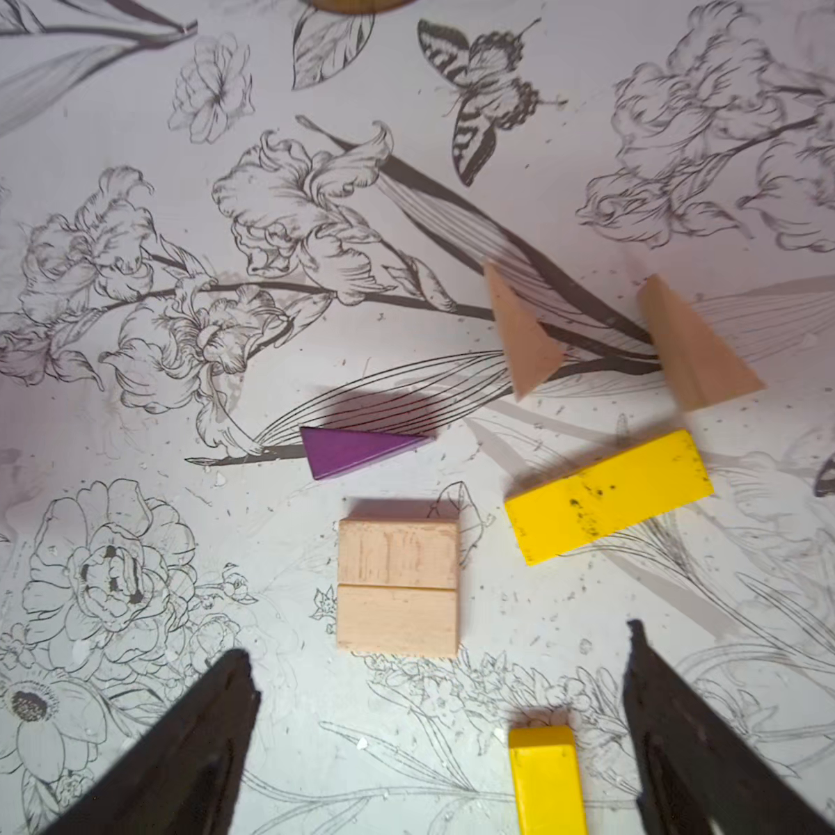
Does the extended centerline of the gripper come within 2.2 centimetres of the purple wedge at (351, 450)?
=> No.
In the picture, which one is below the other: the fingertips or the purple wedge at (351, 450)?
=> The fingertips.
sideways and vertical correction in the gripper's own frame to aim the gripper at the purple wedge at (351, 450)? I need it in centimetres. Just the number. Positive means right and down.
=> -4.2, 2.7
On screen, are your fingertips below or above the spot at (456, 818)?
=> Above.
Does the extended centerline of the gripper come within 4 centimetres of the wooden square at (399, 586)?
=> No.
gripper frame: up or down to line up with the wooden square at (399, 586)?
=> down
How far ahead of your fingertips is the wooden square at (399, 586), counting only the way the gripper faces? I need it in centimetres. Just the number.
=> 10.5
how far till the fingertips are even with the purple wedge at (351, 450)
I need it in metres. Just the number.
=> 0.127
